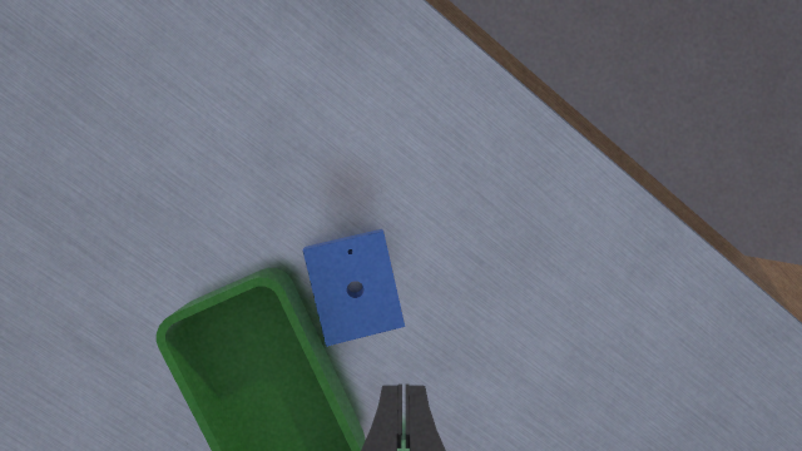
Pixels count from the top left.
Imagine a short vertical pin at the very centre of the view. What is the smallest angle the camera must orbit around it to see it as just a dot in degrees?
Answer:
8°.
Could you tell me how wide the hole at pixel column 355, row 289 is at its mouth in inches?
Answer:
0.5 inches.
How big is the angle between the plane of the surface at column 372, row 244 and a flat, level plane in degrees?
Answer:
0°.
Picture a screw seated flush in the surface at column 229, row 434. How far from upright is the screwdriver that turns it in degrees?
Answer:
89°.
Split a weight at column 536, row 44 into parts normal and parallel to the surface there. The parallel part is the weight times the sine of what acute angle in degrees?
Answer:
90°.
